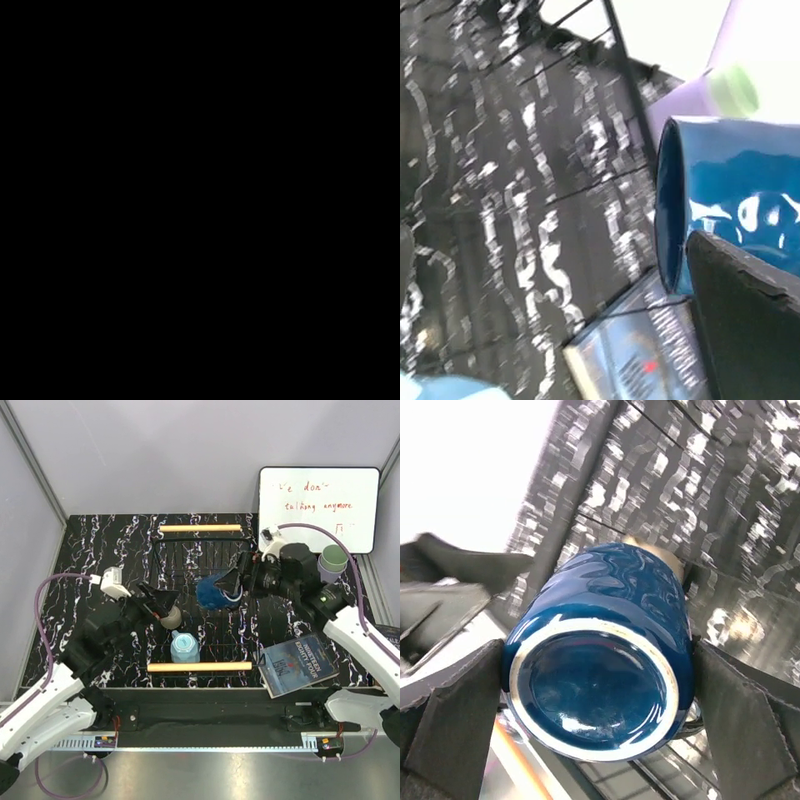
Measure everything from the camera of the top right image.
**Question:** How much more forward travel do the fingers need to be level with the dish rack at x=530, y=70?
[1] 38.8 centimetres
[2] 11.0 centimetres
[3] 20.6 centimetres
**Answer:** 1

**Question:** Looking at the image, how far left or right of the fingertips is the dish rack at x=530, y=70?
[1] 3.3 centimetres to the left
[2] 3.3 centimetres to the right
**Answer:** 1

